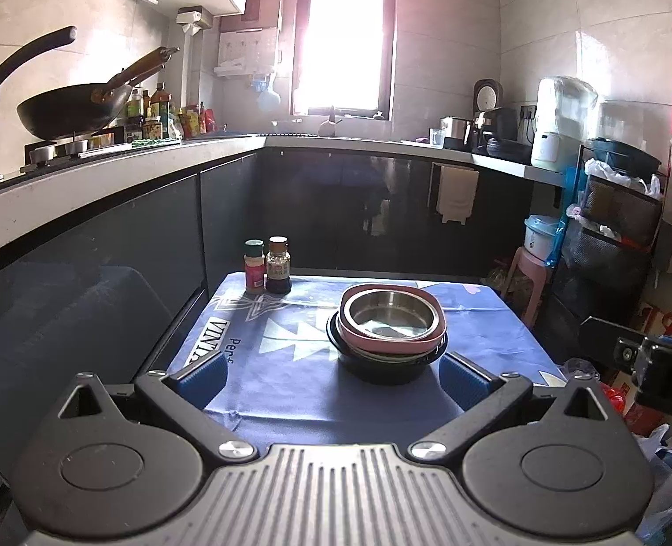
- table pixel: (287, 378)
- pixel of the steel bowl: (391, 316)
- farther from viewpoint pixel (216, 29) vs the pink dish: Pixel (216, 29).
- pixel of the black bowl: (386, 370)
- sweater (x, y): Sweater not visible.
